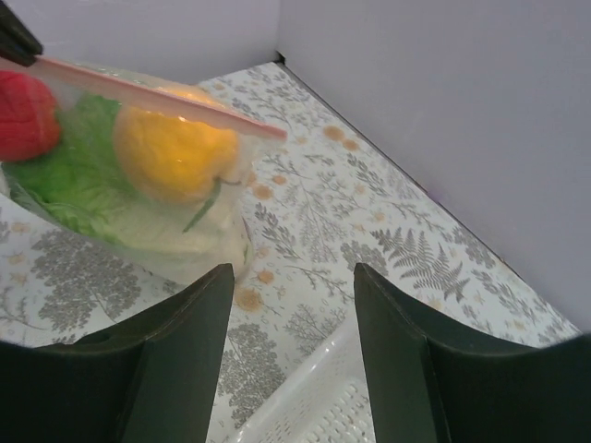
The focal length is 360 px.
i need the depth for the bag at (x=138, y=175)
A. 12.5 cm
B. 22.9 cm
B
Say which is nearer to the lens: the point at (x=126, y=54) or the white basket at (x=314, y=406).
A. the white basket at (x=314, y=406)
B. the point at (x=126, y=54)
A
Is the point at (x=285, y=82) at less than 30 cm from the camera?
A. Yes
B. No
B
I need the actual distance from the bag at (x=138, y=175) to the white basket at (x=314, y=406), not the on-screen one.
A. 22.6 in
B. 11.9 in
B
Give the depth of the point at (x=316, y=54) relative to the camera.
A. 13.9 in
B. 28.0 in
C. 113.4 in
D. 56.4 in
B
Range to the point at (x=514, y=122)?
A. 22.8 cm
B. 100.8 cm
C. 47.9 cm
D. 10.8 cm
C
